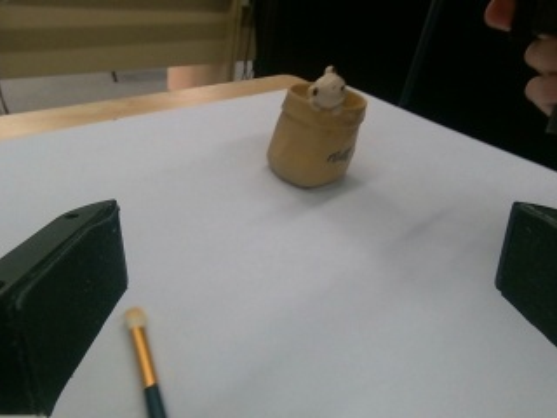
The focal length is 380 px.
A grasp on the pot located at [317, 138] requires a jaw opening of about 7.3 centimeters.
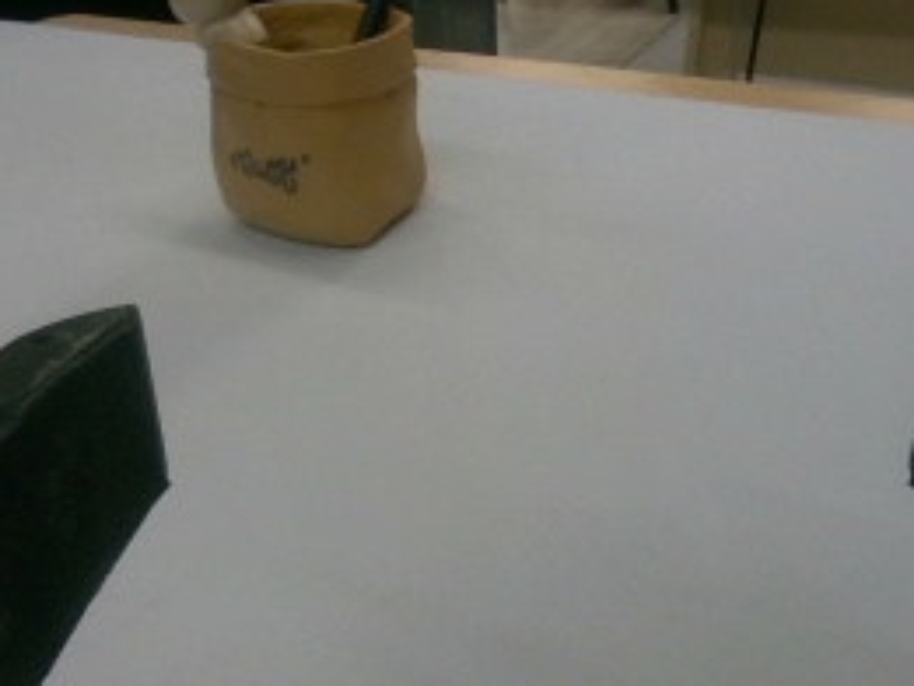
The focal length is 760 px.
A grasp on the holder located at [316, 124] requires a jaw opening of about 7.8 centimeters.
